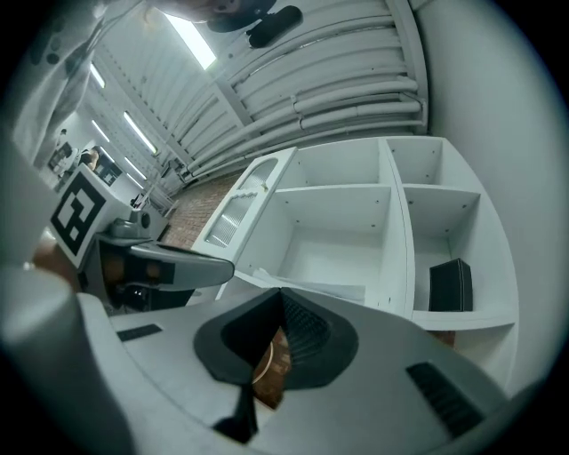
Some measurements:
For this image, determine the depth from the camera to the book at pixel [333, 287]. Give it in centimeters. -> 22.8 centimeters.
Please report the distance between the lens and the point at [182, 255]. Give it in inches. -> 3.9 inches.
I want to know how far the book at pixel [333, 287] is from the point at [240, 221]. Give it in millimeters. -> 364 millimeters.
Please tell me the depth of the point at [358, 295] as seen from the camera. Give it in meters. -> 0.206 meters.
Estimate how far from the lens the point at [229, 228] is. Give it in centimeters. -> 47.2 centimeters.
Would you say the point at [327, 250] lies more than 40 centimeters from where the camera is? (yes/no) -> Yes.
